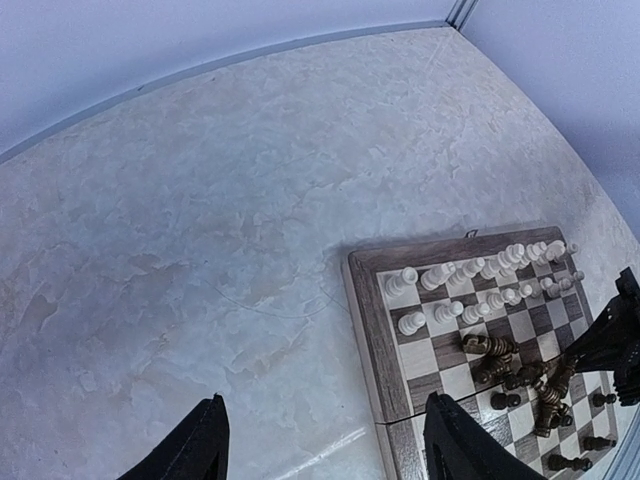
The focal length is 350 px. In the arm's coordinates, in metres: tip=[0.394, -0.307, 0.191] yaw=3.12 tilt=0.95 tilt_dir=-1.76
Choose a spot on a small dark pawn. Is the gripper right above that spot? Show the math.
Small dark pawn: at (556, 464)
Going straight down, the gripper lands at: (274, 411)
Gap right in the image ≈ 0.257 m
Gap up in the image ≈ -0.082 m
Image right, in the arm's axes = (cos(yaw), sin(yaw)) = (cos(3.12), sin(3.12)) = (-1.000, 0.022)
Image up, in the arm's axes = (-sin(yaw), cos(yaw)) = (-0.022, -1.000)
Move = gap right · image right + gap up · image up = 0.257 · (-1.000, 0.022) + (-0.082) · (-0.022, -1.000) = (-0.255, 0.088) m
New position = tip + move = (0.394, -0.307) + (-0.255, 0.088) = (0.139, -0.219) m
Distance to move = √((-0.255)² + 0.088²) = 0.270 m
Lined up (within 0.02 m)? 0.270 ≥ 0.02, so no
